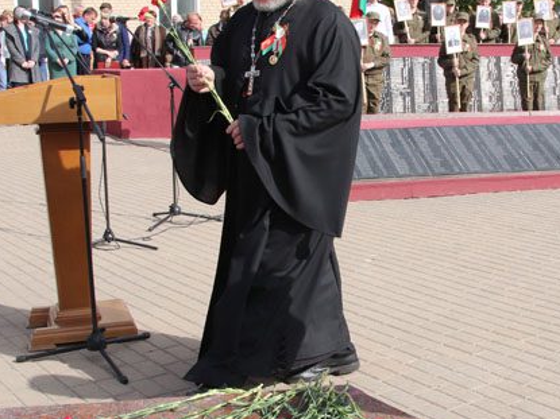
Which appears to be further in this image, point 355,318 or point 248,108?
point 355,318

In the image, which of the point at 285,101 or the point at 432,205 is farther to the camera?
the point at 432,205

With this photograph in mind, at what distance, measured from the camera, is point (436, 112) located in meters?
16.5

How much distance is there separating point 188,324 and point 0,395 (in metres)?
1.45

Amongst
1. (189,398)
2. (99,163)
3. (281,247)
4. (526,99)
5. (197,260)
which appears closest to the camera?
(189,398)

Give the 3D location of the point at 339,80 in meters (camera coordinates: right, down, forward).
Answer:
(0.27, -0.59, 4.57)

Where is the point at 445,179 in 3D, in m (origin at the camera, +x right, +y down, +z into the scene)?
(1.79, -0.32, 10.71)

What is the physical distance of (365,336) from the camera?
5.94 m

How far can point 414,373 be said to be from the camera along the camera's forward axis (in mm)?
5259

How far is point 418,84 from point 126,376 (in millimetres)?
12161

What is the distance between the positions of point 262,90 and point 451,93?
39.5 ft

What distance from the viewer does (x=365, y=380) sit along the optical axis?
516cm

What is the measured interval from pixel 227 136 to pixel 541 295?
2.92 m

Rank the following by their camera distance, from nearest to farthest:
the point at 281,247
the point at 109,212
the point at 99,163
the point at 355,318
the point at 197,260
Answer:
the point at 281,247
the point at 355,318
the point at 197,260
the point at 109,212
the point at 99,163

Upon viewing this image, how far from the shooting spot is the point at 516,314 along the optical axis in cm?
635

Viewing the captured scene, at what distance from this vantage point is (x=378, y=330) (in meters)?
6.04

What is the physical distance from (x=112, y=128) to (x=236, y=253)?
38.0 ft

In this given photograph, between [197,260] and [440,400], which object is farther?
[197,260]

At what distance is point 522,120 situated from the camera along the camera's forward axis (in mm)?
11943

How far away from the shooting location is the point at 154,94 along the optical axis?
15325mm

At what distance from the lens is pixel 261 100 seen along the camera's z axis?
4717 millimetres

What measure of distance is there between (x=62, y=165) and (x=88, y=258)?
0.63 m

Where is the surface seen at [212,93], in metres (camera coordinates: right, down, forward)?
(-0.30, -0.53, 4.58)
